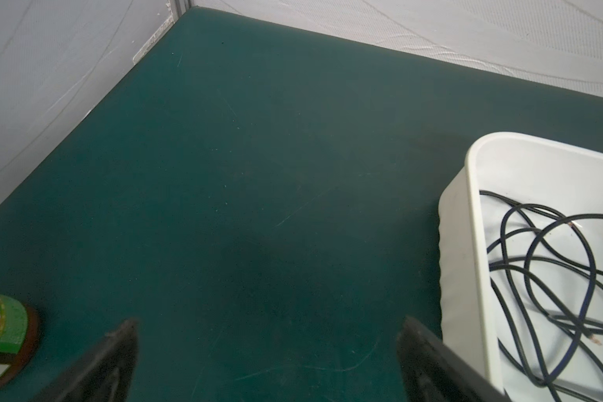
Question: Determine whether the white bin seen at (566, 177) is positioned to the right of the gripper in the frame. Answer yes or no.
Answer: Yes.

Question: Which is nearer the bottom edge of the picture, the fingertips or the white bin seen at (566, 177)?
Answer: The fingertips.

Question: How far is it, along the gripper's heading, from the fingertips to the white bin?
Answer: About 5.3 in.

